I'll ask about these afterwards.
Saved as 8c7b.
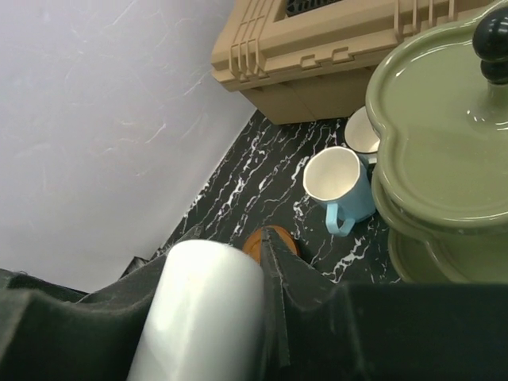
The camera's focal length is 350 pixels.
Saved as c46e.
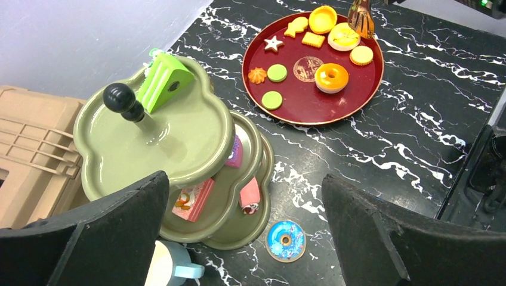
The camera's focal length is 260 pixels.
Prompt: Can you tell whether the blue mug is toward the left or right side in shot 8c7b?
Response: Right

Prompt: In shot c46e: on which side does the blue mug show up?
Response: Left

